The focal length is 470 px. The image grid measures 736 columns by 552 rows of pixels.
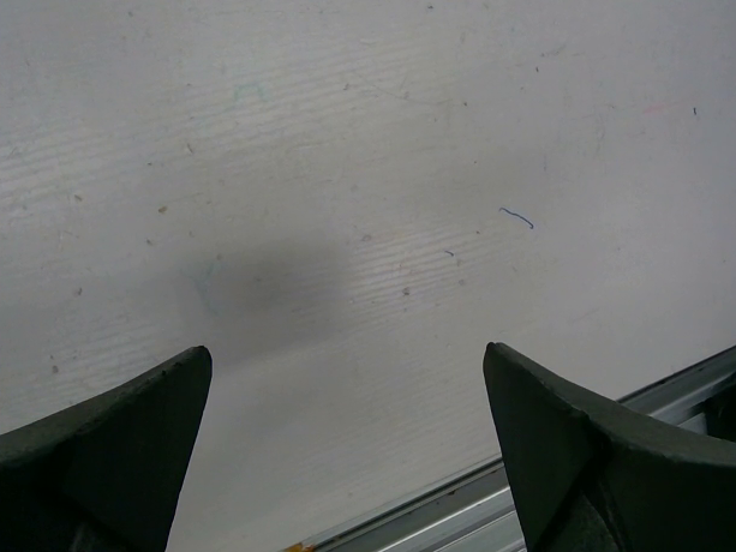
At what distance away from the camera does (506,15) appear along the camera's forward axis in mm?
236

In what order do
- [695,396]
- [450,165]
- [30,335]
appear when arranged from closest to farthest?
[30,335] → [450,165] → [695,396]

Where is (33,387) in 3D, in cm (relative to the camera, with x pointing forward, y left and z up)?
(20.3, 14.6, -4.8)

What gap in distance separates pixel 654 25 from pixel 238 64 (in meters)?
0.232

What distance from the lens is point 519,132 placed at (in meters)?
0.248

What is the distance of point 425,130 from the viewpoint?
0.766 ft

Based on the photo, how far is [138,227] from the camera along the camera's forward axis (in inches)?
8.06

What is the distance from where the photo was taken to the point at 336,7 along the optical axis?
0.213 meters

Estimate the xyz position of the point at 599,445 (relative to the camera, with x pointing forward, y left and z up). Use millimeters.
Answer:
(77, -39, -28)

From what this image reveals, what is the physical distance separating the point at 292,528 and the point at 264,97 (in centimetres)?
21.9

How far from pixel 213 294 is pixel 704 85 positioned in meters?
0.307

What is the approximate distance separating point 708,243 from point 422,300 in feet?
0.661

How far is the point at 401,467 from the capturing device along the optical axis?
0.261m

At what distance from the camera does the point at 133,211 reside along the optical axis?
203 mm

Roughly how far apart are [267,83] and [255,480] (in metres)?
0.193

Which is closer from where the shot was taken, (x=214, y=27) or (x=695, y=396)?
(x=214, y=27)

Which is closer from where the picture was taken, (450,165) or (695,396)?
(450,165)

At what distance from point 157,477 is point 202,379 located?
3.5 cm

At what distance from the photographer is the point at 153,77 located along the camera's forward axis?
19.7cm

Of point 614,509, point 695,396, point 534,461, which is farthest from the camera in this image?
point 695,396

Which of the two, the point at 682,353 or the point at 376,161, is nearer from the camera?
the point at 376,161

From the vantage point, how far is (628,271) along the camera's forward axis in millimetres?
283

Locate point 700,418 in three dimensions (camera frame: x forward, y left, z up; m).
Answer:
(0.318, -0.231, -0.099)
